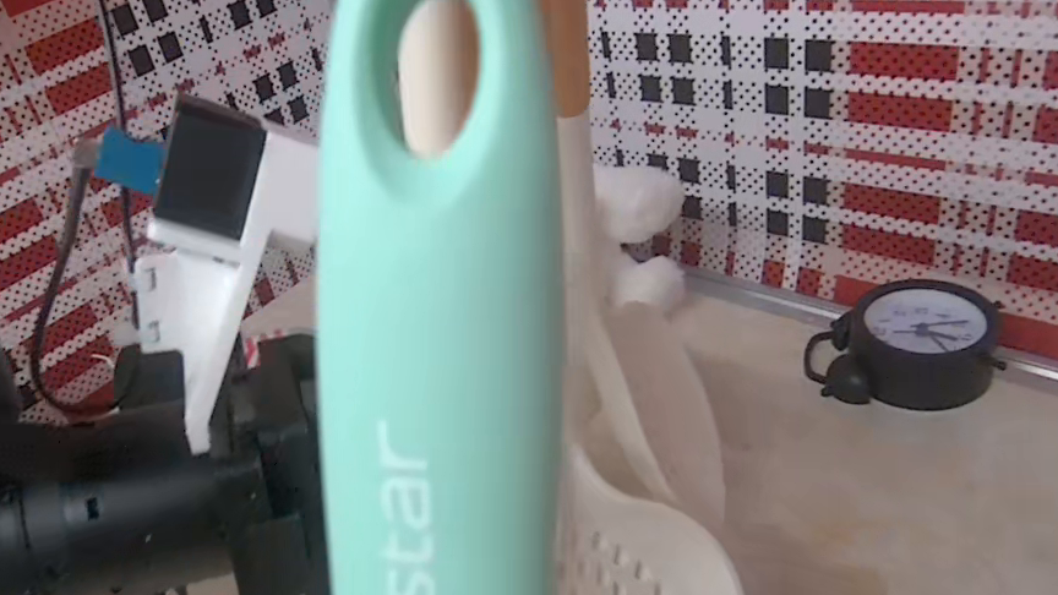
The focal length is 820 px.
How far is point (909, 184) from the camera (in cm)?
59.2
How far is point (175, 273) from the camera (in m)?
0.248
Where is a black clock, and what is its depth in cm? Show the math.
Pixel: (912, 336)
Edges: (903, 280), (903, 407)
Span in the image = 407 - 280 = 127 px
True span ≈ 9.0 cm
Depth = focal length · true span / span in the image = 820 · 9.0 / 127 = 58.1 cm
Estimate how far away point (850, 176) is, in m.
0.620
